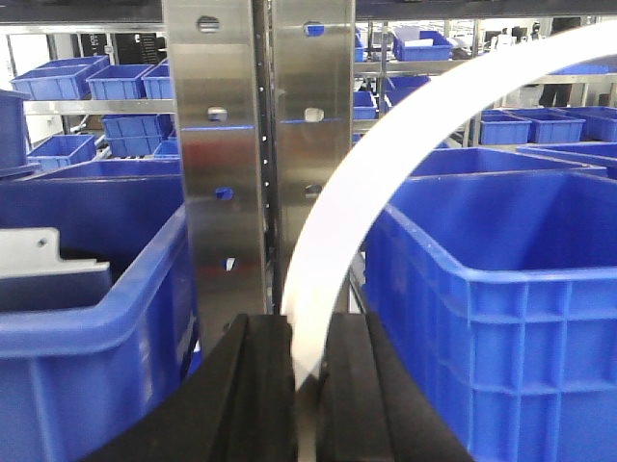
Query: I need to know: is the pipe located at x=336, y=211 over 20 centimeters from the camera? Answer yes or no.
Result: No.
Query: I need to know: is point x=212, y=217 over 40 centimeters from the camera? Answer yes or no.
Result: No.
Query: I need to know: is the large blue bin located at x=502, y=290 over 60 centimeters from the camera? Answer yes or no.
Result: No.
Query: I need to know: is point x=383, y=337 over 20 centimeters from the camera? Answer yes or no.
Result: No.
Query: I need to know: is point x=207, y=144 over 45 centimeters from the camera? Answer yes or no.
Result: No.
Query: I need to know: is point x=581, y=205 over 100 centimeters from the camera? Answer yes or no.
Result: No.
